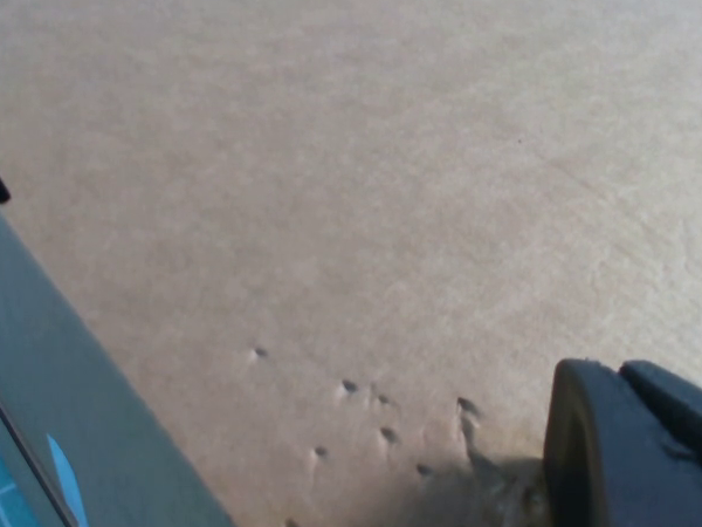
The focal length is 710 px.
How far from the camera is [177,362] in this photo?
0.120 m

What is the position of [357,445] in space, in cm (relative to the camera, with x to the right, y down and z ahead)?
(0.1, 2.9, 11.4)

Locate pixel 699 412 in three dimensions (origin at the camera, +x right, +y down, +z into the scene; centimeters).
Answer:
(4.6, 2.0, 9.6)

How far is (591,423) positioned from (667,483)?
1.4 centimetres

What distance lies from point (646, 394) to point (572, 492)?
0.059ft

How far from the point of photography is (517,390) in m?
0.125

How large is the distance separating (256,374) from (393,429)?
0.081 feet

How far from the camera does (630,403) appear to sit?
10.1 cm

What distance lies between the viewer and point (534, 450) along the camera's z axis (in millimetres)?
119

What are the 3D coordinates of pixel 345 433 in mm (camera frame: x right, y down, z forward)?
(-1, 28, 115)

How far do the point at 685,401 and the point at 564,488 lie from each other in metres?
0.022

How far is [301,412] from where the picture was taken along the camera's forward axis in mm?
116

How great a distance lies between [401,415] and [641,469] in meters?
0.043

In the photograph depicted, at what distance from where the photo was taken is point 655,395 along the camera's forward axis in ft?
0.342

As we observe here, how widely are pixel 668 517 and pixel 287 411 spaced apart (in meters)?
0.060

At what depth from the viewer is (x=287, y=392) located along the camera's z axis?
0.118 m

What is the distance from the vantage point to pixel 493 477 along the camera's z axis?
11.5 cm

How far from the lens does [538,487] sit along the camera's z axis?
11.4 centimetres
